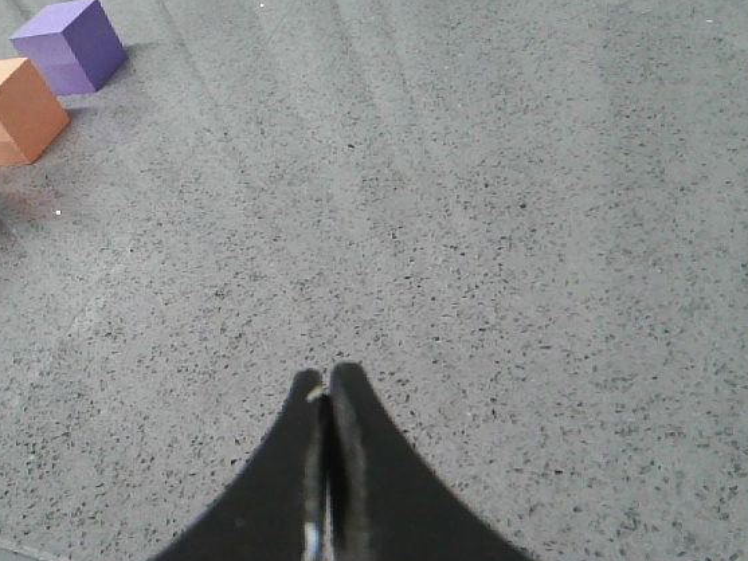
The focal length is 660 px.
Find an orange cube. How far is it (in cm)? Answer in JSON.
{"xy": [3, 112], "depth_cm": 50.2}
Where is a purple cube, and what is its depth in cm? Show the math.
Location: (71, 43)
Opposite edges: (44, 9), (104, 82)
Apparent span = sqrt((104 - 44)**2 + (82 - 9)**2) = 94 px
Physical span ~ 8.2 cm
Distance = focal length * physical span / apparent span = 660 * 8.2 / 94 = 57.6 cm
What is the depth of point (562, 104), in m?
0.399
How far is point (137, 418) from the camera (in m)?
0.316
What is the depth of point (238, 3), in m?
0.651
